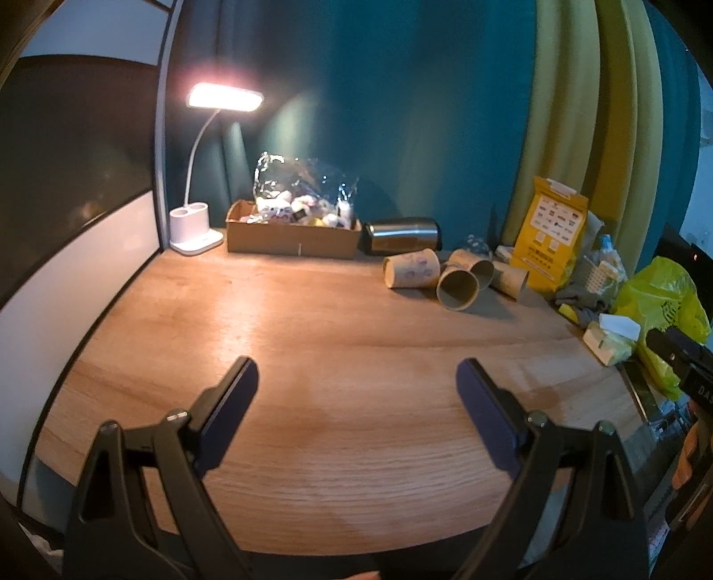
1. Is pixel (324, 66) more in the foreground than pixel (268, 387)? (yes/no)
No
2. Which of these is closer to the viewer: pixel (487, 167) or pixel (489, 305)?
pixel (489, 305)
3. Is pixel (190, 122) further away from the camera than pixel (416, 91)? (yes/no)
No
